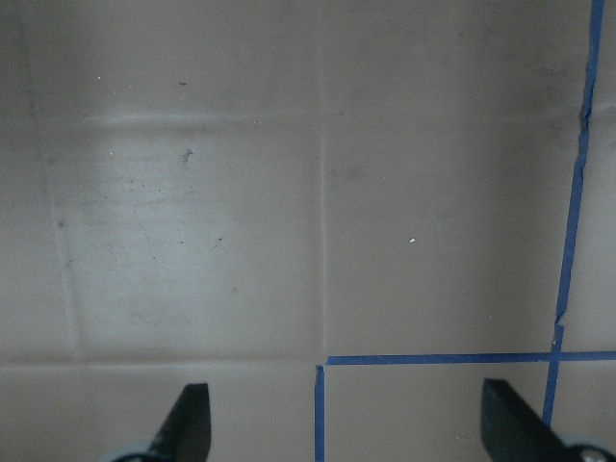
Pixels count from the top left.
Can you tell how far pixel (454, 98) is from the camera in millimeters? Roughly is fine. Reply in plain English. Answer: Depth: 382 mm.
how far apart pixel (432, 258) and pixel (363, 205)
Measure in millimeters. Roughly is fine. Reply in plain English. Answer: They're about 83 mm apart.
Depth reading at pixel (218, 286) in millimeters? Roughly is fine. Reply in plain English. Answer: Its depth is about 423 mm.
